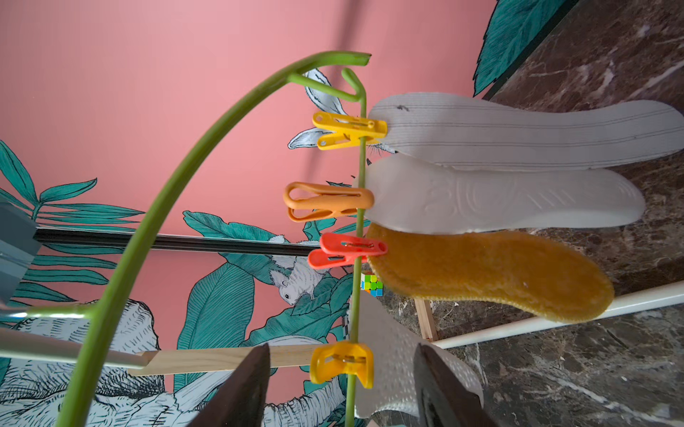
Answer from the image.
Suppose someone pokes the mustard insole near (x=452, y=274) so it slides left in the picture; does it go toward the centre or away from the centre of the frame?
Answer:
toward the centre
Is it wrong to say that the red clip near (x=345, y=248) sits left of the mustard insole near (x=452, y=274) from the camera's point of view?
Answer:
no
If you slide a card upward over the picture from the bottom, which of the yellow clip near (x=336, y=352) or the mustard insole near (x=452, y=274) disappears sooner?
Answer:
the yellow clip
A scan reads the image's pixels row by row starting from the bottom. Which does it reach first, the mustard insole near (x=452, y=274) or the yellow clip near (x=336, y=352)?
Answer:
the yellow clip
